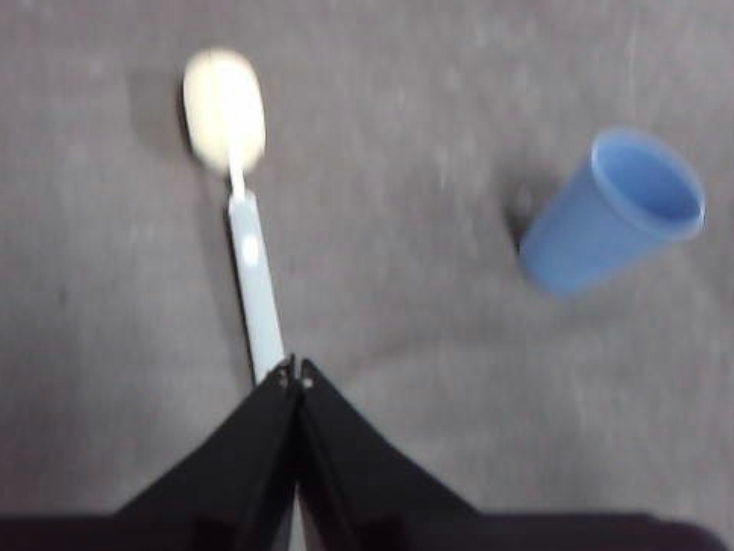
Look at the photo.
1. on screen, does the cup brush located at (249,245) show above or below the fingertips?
above
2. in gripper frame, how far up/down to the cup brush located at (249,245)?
0.08 m down
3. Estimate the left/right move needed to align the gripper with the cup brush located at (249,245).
0.03 m left
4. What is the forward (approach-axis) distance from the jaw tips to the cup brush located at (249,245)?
0.29 m
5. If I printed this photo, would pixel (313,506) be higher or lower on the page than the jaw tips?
lower
